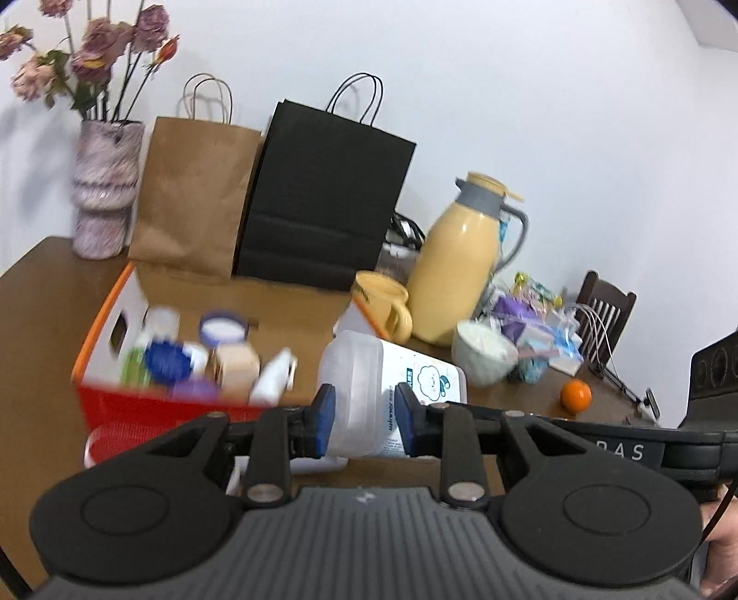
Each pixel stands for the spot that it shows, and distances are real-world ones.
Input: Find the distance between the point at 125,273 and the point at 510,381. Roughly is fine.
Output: approximately 631 millimeters
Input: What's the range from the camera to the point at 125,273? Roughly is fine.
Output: approximately 335 millimeters
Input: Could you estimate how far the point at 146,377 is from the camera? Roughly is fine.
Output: approximately 274 millimeters
